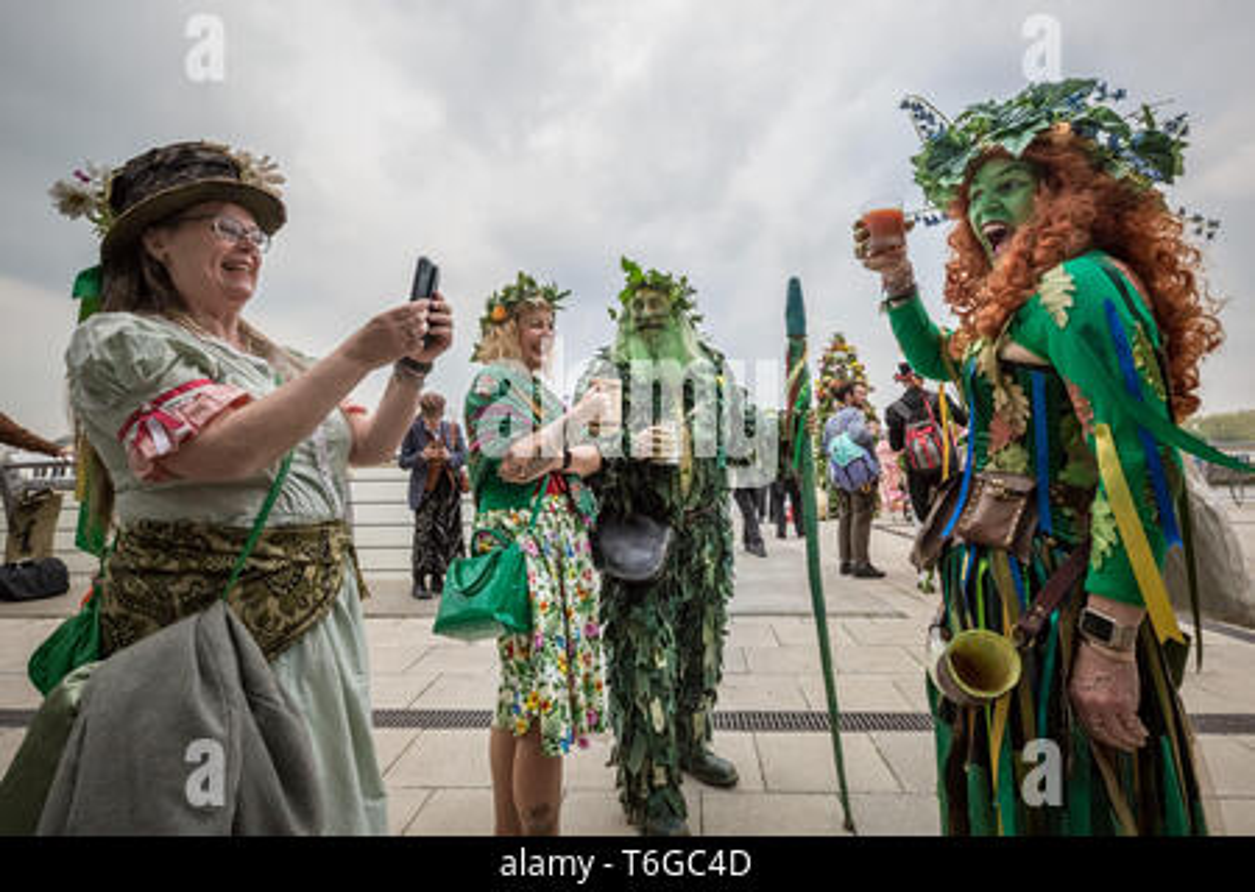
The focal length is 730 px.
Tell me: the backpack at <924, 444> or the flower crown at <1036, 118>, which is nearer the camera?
the flower crown
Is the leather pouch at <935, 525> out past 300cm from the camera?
no
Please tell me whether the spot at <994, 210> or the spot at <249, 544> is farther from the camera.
the spot at <994, 210>
